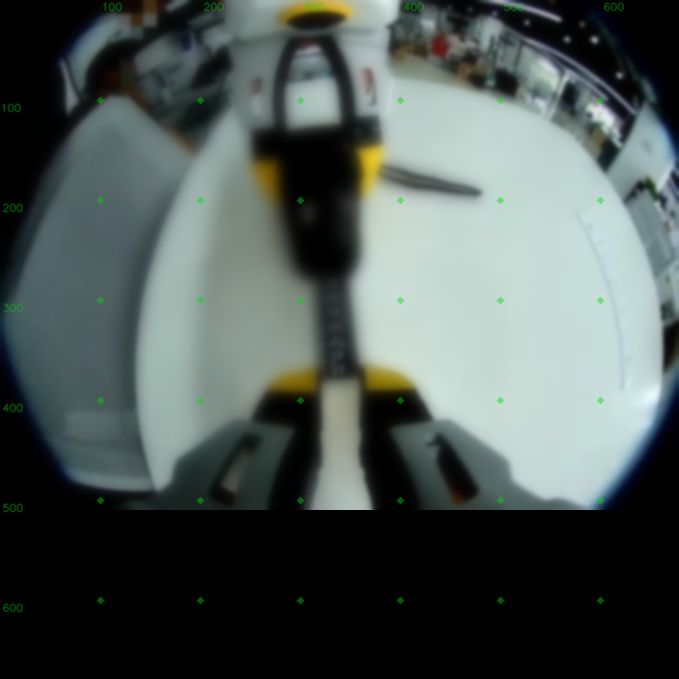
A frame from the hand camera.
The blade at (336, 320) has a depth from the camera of 133 mm.
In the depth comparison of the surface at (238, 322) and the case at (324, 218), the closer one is the case at (324, 218).
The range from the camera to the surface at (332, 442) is 107 mm.
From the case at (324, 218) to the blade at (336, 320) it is 61 mm.
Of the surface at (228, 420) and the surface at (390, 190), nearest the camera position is the surface at (228, 420).
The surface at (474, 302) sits 147 mm from the camera.
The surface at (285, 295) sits 154 mm from the camera.
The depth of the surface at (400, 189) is 200 mm.
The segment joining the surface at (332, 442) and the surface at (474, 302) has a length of 140 mm.
